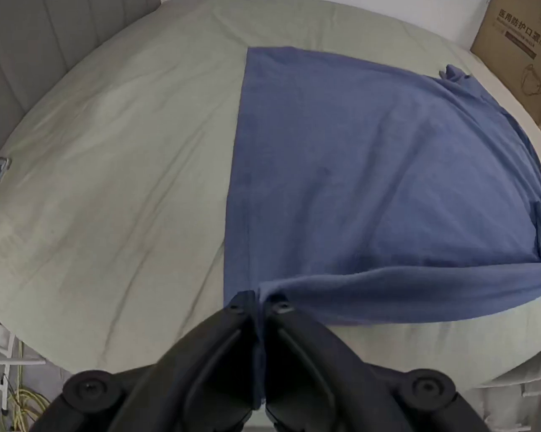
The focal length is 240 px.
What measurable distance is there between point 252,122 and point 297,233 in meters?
0.146

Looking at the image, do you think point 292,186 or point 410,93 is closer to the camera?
point 292,186

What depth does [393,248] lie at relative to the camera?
201 millimetres

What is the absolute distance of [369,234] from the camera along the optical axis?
20.7cm

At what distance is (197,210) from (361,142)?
0.201 metres

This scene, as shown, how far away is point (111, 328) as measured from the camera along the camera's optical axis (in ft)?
0.489

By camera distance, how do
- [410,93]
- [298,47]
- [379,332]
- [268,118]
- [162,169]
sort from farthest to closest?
1. [298,47]
2. [410,93]
3. [268,118]
4. [162,169]
5. [379,332]

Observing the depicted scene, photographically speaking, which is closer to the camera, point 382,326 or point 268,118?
point 382,326

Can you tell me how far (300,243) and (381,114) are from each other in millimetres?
232

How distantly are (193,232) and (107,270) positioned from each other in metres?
0.086

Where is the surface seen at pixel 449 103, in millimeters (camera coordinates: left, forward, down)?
(-341, 332, -201)

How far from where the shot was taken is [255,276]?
17.9cm

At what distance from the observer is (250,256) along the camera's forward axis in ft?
0.615

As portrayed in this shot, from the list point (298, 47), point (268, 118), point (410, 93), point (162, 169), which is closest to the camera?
point (162, 169)

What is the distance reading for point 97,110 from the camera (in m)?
0.270

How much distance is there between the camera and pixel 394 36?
0.517 metres

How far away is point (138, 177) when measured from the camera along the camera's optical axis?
21.8cm

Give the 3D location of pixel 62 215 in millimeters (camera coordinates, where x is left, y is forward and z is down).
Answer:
(220, 189, 4)

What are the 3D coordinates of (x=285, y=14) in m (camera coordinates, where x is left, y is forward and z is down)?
(-0.052, 0.505, -0.560)

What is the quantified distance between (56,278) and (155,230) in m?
0.116

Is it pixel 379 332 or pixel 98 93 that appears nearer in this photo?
pixel 379 332

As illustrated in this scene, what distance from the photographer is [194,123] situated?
258 millimetres

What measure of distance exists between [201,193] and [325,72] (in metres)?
0.292
